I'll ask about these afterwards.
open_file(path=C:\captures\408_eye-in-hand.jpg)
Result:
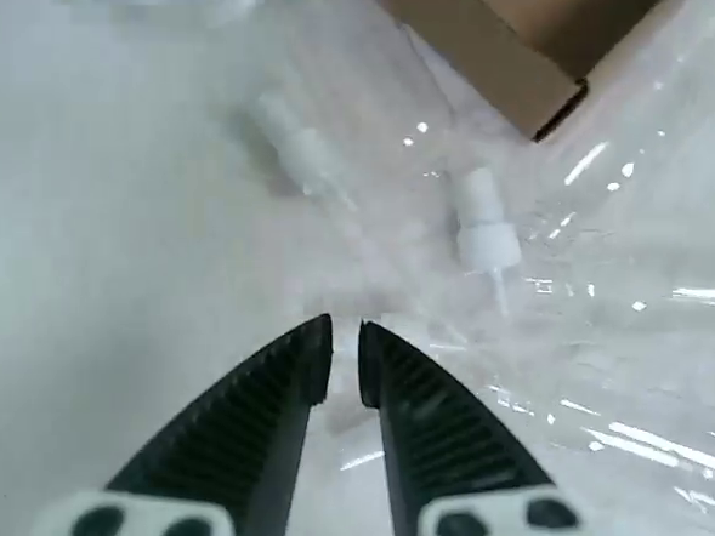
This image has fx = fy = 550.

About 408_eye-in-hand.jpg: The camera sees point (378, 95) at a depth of 25.2 cm.
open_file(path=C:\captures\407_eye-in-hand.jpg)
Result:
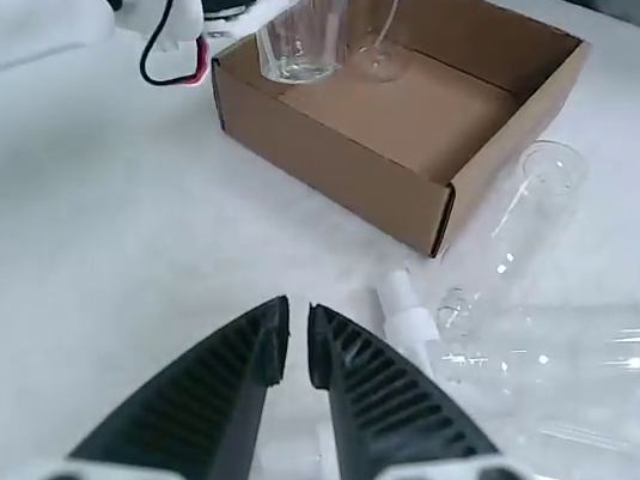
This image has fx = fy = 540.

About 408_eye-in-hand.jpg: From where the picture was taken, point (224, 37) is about 25.7 cm away.
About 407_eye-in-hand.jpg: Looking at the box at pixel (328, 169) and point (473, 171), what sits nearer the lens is point (473, 171).
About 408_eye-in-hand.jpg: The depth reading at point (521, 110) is 23.2 cm.
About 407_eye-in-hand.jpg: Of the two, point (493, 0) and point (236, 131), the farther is point (493, 0).
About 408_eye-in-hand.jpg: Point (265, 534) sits 8.8 cm from the camera.
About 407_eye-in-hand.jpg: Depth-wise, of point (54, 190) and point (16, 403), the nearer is point (16, 403).
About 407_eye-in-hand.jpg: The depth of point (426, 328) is 23.8 cm.
